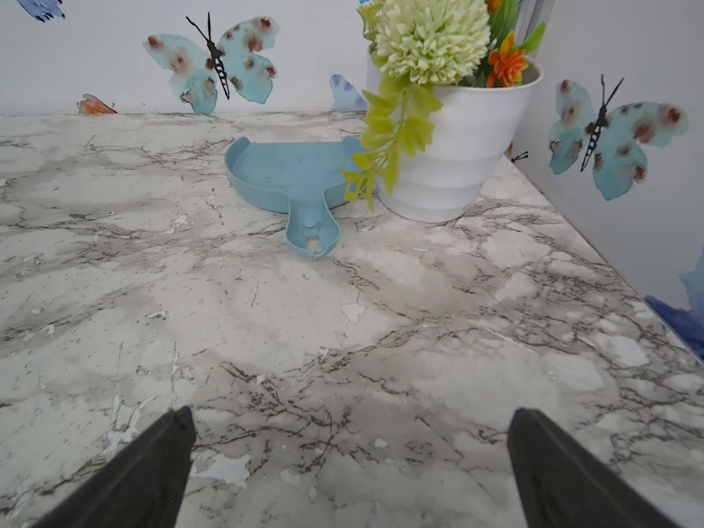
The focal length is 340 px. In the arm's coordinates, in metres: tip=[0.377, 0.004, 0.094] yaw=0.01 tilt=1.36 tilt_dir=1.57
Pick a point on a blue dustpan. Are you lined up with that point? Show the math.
Blue dustpan: at (287, 177)
Where the gripper would land if lowered vertically: (332, 526)
Gap right in the image ~ -0.053 m
Gap up in the image ~ 0.254 m
Image right, in the arm's axes = (cos(yaw), sin(yaw)) = (cos(0.01), sin(0.01)) = (1.000, 0.010)
Image up, in the arm's axes = (-sin(yaw), cos(yaw)) = (-0.010, 1.000)
Move = gap right * image right + gap up * image up = -0.053 * (1.000, 0.010) + 0.254 * (-0.010, 1.000) = (-0.056, 0.253) m
New position = tip + move = (0.377, 0.004) + (-0.056, 0.253) = (0.321, 0.257) m
Length of the move = sqrt((-0.056)**2 + 0.253**2) = 0.259 m
Lined up (within 0.02 m)? 0.259 >= 0.02, so no
